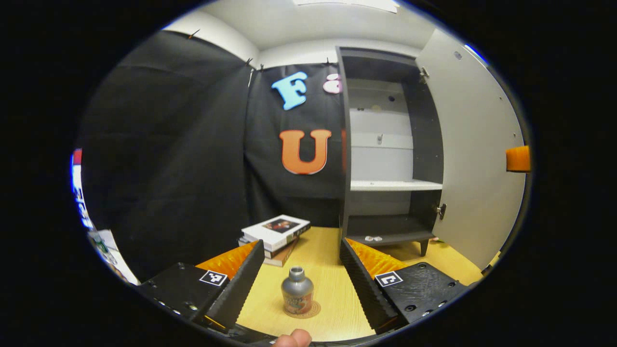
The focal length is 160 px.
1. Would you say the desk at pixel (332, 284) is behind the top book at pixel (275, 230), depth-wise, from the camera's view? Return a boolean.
false
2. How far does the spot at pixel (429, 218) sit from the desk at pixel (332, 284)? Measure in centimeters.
roughly 42.4 centimeters
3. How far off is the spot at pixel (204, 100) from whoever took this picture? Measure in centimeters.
Approximately 66.4 centimeters.
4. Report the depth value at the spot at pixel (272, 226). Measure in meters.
0.578 meters, roughly.
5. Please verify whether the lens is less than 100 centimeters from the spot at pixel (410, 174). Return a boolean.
true
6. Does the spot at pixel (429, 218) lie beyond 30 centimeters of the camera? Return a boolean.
true
